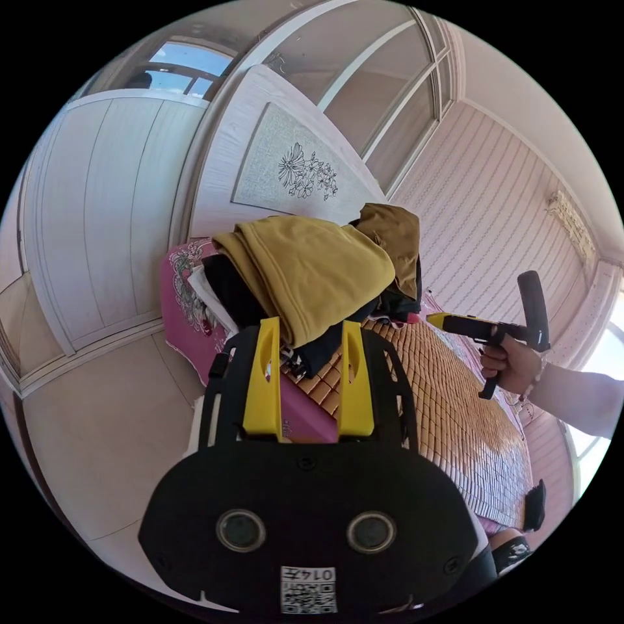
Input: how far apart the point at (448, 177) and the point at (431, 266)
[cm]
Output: 105.5 centimetres.
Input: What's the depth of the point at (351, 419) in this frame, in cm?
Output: 6.4 centimetres.
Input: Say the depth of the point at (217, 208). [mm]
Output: 483 millimetres.
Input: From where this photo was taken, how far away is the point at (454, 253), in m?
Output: 1.585 metres.
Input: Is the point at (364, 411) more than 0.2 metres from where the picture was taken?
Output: No.
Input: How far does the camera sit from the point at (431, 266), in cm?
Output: 176.7 centimetres.
